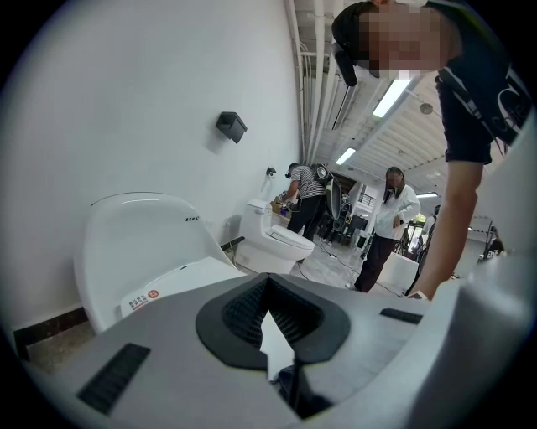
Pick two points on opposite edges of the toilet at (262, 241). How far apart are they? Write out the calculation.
Real size ≈ 62.4 cm
Endpoints: (241, 222), (291, 267)
Size in pixels = √((291 - 241)² + (267 - 222)²) = 67 px
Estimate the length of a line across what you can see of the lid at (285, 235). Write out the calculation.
Real size ≈ 39.1 cm
Endpoints: (271, 229), (312, 248)
Size in pixels = √((312 - 271)² + (248 - 229)²) = 45 px
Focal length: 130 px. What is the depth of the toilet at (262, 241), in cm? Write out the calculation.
Depth = focal length · real size / size in pixels = 130 · 62.4 / 67 = 121.1 cm
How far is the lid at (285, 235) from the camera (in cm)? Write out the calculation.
Depth = focal length · real size / size in pixels = 130 · 39.1 / 45 = 113.0 cm
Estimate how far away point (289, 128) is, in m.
1.878
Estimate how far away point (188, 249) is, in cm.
35.0
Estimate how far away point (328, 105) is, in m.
1.679
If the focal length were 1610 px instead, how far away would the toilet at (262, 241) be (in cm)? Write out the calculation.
Depth = focal length · real size / size in pixels = 1610 · 62.4 / 67 = 1499.5 cm
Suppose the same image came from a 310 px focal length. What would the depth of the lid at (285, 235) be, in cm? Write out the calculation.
Depth = focal length · real size / size in pixels = 310 · 39.1 / 45 = 269.4 cm
